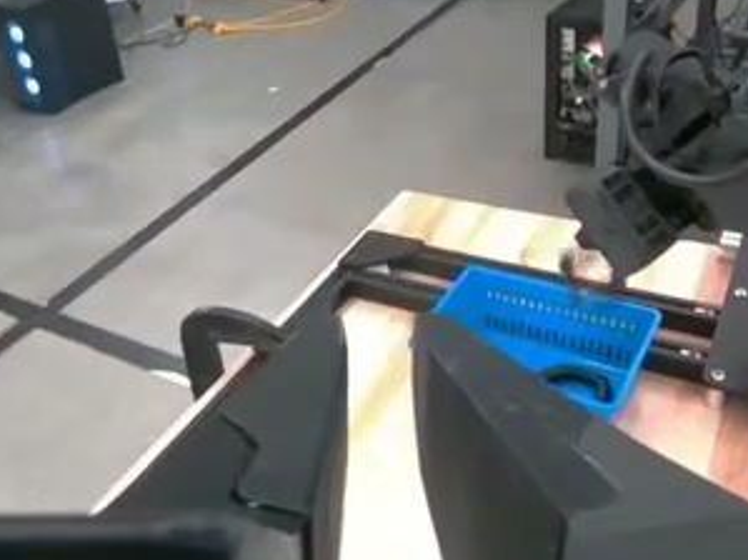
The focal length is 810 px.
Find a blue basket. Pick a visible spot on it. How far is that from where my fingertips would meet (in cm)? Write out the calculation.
Where the fingertips would meet: at (387, 346), depth ≈ 11.0 cm
Blue basket: at (571, 333), depth ≈ 63.4 cm
Forward = object depth - fingertip depth = 63.4 - 11.0 = 52.4 cm
Right of the fingertips ≈ 19.3 cm
Down from the fingertips ≈ 8.2 cm
Distance = √(forward² + right² + down²) = √(52.4² + 19.3² + 8.2²) = 56.4 cm
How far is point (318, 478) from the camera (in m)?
0.06
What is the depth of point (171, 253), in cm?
259.4
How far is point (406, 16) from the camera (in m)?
4.37
